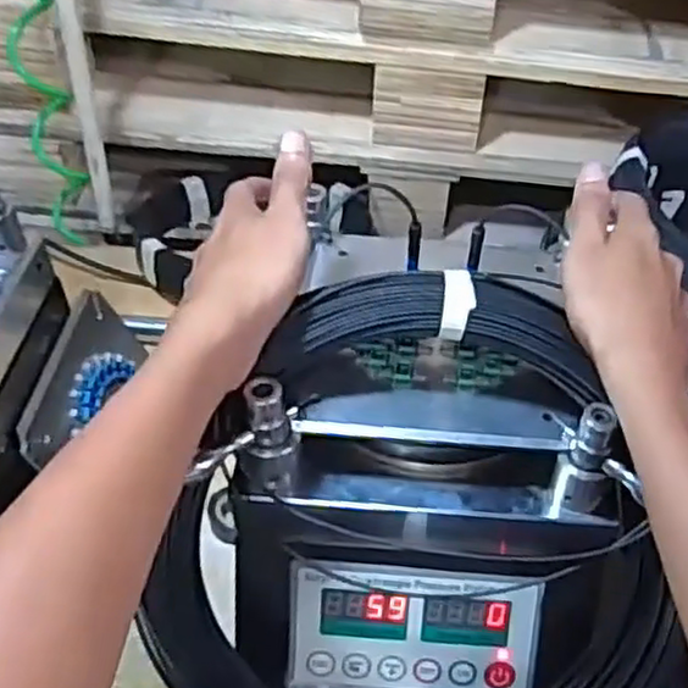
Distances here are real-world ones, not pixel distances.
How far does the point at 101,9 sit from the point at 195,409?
706 millimetres

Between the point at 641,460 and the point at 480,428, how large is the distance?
116 millimetres

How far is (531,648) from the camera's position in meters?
0.490

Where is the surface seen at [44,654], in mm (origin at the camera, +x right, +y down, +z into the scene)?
(-96, 103, 279)

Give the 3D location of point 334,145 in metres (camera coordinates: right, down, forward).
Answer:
(-0.003, -0.221, 1.011)

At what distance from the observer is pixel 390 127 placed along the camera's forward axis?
3.238ft

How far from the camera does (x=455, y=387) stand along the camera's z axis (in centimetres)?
47.8

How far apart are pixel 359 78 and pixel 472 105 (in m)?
0.140

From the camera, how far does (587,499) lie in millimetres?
449

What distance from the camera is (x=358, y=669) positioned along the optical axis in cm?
50.5

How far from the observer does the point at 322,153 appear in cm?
101.5

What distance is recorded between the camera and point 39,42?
974 millimetres

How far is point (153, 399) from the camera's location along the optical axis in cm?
36.1

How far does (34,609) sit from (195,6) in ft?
2.605

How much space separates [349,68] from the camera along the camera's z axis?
1.015 meters

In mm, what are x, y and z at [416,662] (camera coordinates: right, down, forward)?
(47, 200, 502)
